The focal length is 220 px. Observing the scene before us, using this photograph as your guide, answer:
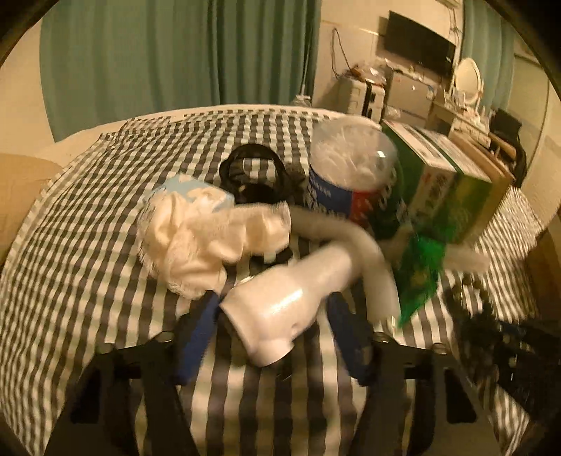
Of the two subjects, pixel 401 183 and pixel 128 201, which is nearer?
pixel 401 183

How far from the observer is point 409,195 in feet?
0.388

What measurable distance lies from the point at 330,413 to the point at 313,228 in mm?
124

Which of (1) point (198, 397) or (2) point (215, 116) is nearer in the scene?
(1) point (198, 397)

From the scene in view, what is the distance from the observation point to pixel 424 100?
3.523 ft

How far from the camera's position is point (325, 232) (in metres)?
0.149

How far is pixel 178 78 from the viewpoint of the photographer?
40.54 inches

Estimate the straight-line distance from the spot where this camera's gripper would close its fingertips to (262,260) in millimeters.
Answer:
33

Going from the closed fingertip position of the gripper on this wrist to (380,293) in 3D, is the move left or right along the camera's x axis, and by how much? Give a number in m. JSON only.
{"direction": "right", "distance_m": 0.065}

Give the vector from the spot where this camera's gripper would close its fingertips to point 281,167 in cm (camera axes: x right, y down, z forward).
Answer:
(0.8, -9.5, 4.2)

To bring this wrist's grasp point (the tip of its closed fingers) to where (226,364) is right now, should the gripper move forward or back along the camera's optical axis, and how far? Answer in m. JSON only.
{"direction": "back", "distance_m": 0.022}

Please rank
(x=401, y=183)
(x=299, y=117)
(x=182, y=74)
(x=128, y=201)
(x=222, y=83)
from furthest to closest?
(x=222, y=83) → (x=182, y=74) → (x=299, y=117) → (x=128, y=201) → (x=401, y=183)

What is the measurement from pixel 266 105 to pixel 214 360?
39.8 centimetres

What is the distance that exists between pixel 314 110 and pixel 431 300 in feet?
1.166

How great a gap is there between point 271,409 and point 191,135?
32.9 cm

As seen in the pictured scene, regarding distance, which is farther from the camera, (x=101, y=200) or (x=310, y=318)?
(x=101, y=200)

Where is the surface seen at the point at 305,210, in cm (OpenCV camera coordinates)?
(2.5, -2.3, 16.3)

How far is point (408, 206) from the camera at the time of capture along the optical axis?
0.396 feet

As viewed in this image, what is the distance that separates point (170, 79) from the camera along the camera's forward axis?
910mm

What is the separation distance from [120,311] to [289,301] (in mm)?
120

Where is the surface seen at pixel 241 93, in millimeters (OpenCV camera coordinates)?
(-276, -1321, 1618)

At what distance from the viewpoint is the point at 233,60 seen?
137.7cm

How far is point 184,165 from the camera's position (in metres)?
0.226

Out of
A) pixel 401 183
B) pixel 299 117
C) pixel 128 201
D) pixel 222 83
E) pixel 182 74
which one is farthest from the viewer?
pixel 222 83

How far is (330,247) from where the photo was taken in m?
0.135

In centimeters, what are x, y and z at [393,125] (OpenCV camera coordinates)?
(9.5, -9.0, 13.3)

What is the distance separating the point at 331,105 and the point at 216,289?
1.967 m
